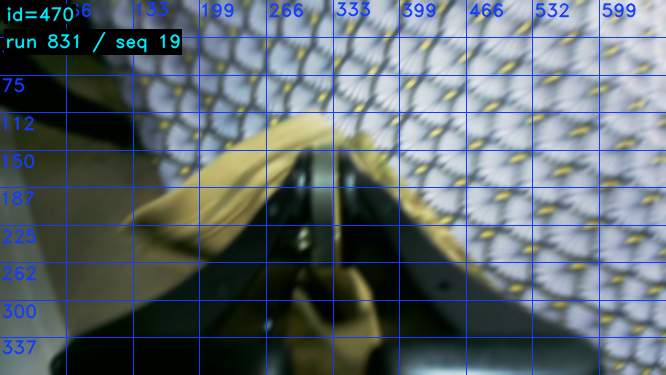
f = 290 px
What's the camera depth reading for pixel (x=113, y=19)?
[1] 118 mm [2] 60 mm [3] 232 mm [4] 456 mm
3
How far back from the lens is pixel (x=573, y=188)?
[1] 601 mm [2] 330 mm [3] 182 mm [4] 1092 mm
3
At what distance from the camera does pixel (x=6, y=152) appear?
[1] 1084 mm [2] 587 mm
1
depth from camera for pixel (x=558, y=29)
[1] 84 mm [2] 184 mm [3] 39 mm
2
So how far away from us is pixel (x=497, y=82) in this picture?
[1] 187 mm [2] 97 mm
1
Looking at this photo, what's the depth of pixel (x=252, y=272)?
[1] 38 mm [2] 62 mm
2
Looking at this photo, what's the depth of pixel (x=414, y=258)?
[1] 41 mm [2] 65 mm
2
